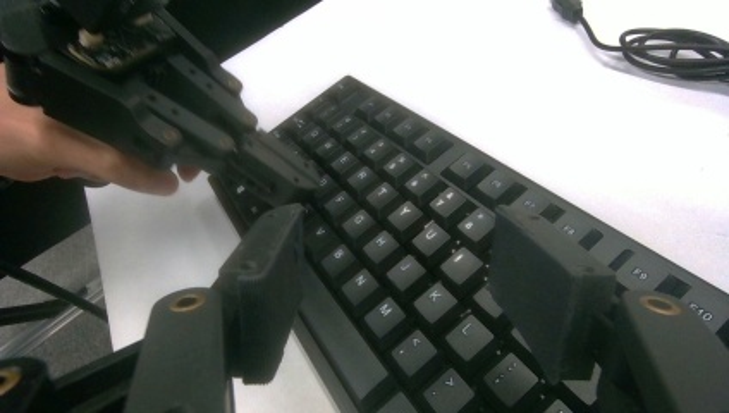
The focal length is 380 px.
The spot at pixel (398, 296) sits 16.1cm from the camera.
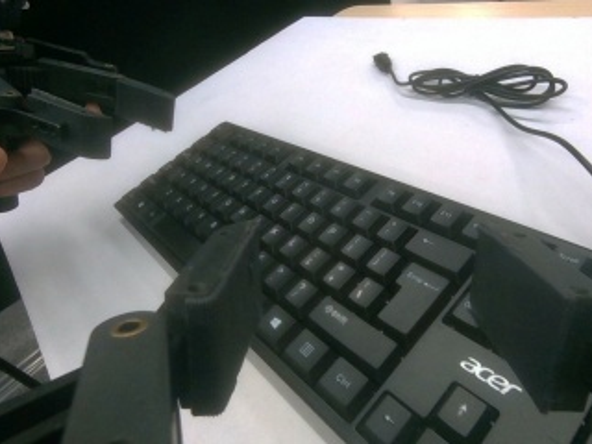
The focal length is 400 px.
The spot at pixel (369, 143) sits 32.0cm from the camera.
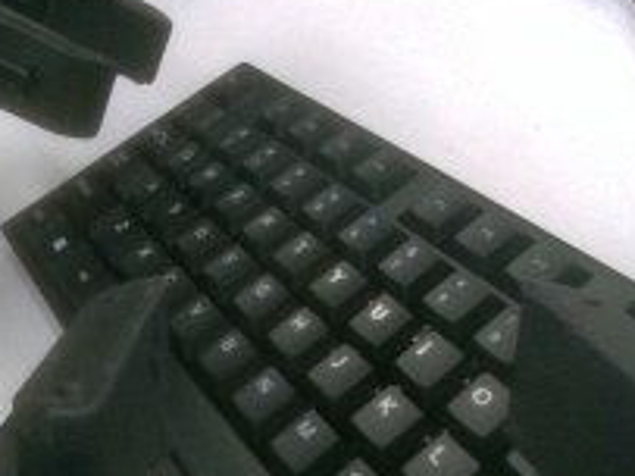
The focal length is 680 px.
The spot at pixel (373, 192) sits 22.6cm from the camera.
